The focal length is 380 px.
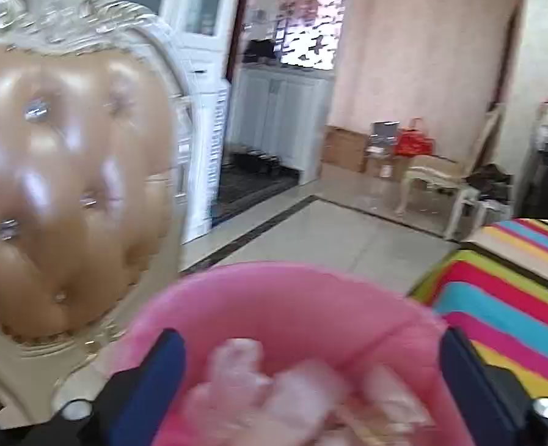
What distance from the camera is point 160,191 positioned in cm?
58.7

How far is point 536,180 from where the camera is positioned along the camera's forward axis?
6.290ft

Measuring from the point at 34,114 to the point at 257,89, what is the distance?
119.94 inches

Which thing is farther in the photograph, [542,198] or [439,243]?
[439,243]

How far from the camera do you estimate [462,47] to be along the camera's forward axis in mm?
3266

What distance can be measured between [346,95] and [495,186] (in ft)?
7.747

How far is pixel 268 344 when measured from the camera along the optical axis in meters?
0.307

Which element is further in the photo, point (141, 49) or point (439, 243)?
point (439, 243)

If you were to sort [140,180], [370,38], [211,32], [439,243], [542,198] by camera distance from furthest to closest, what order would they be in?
[370,38]
[439,243]
[542,198]
[211,32]
[140,180]

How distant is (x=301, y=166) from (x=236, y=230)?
122.5cm

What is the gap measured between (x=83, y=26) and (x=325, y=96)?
2933mm

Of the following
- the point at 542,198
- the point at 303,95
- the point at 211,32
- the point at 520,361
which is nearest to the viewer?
the point at 520,361

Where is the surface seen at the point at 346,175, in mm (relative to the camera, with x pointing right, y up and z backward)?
(744, 494, -3805)

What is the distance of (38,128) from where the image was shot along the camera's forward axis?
0.350 m

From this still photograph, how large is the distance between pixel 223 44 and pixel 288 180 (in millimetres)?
1609

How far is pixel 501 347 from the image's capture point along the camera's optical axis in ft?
0.948

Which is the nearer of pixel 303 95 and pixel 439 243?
pixel 439 243

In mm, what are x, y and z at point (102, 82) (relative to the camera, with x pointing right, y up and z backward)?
(-232, 187, -441)

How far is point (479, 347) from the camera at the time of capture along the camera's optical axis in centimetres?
28.8

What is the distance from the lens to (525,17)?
1978mm

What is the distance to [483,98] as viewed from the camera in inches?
129.77

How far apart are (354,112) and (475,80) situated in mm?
1435

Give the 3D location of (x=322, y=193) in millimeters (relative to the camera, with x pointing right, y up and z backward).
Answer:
(402, 246, -3122)
